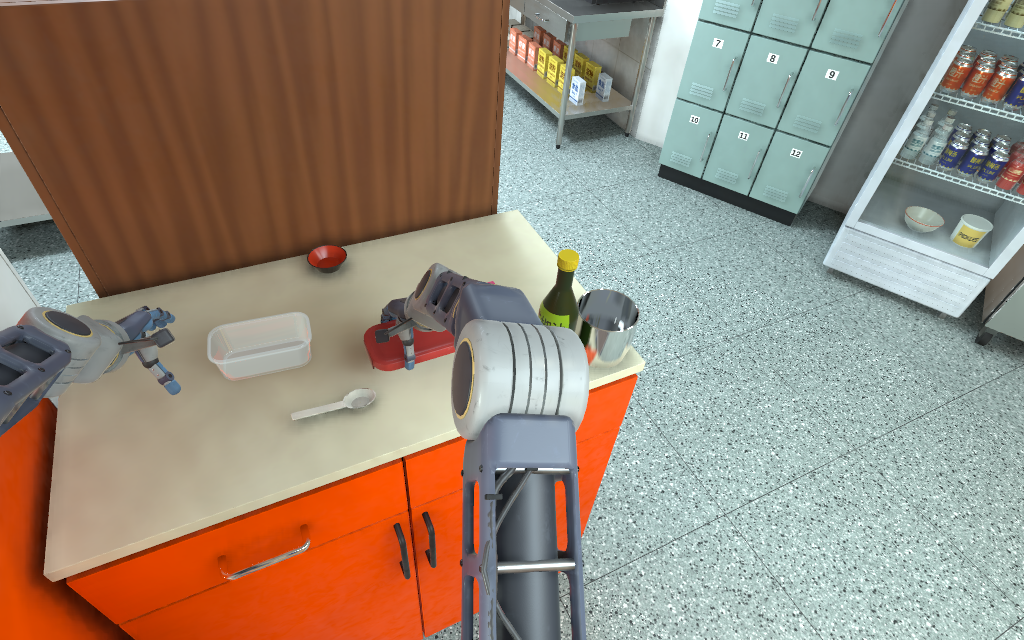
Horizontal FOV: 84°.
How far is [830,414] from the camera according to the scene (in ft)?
7.337

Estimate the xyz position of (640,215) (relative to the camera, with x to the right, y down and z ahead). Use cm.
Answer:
(71.9, -58.5, 316.6)

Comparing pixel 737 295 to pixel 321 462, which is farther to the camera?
pixel 737 295

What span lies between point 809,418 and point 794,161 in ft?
4.758

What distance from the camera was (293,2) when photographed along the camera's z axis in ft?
2.966

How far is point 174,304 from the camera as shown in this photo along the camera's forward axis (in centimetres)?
107.3

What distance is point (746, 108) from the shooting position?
2.943 metres

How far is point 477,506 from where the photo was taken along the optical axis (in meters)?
1.125

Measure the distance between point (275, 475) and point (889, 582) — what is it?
188.7 cm

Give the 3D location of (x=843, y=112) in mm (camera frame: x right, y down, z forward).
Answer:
(1583, -991, 2701)

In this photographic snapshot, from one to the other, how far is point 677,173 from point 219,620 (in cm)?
318.5

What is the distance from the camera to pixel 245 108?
97.5 cm

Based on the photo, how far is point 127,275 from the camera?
1.077 meters

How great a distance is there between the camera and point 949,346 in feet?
8.431

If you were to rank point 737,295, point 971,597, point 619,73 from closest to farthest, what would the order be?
1. point 971,597
2. point 737,295
3. point 619,73

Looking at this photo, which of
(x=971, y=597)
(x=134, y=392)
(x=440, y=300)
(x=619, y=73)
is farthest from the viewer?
(x=619, y=73)

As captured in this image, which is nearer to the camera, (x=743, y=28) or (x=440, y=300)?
(x=440, y=300)

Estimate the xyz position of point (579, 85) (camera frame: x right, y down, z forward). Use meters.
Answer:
(0.423, -1.468, 3.541)

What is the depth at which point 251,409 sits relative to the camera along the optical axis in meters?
0.916

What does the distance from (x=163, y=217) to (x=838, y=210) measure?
11.435ft

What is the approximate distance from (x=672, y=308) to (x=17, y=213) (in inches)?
114.42

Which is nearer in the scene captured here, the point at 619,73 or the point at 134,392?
the point at 134,392

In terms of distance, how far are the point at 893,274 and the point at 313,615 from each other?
2800mm
